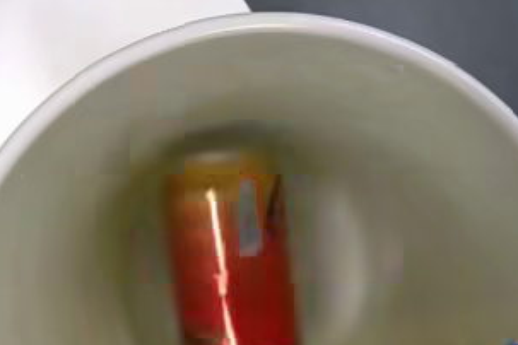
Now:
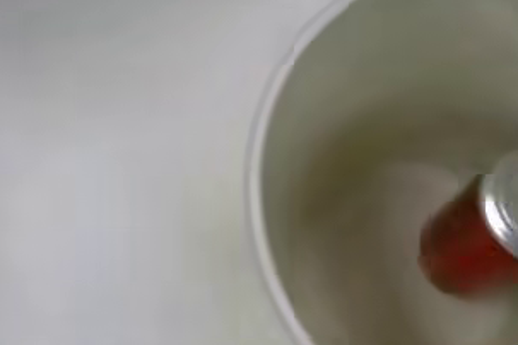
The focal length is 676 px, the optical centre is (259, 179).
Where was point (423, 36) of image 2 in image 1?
[152, 108]
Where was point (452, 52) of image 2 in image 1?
[201, 101]
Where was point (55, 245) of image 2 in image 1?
out of view
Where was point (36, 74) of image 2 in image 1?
out of view
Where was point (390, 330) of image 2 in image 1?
out of view
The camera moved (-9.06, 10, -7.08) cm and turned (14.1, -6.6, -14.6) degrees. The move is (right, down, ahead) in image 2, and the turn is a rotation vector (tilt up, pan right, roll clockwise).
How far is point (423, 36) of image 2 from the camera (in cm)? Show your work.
Match in image 1: (152, 108)
Lens distortion: small
Corrected for the turn = (152, 108) rotated by (-14.1, 6.6, 14.6) degrees = (230, 259)
Disparity in y = 259 - 36 = 223 px
Pixels from centre = 259 - 179 = 80 px
Depth = (focal length · move down - pixels from centre · move ahead) / disparity = (676 · 10 - 80 · (-7.08)) / 223 = (6760 - (-566.4)) / 223 = 7326.4 / 223 = 32.9 cm
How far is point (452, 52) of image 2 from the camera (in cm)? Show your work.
Match in image 1: (201, 101)
Lens distortion: small
Corrected for the turn = (201, 101) rotated by (-14.1, 6.6, 14.6) degrees = (279, 264)
Disparity in y = 264 - 52 = 212 px
Pixels from centre = 264 - 179 = 85 px
Depth = (focal length · move down - pixels from centre · move ahead) / disparity = (676 · 10 - 85 · (-7.08)) / 212 = (6760 - (-601.8)) / 212 = 7361.8 / 212 = 34.7 cm
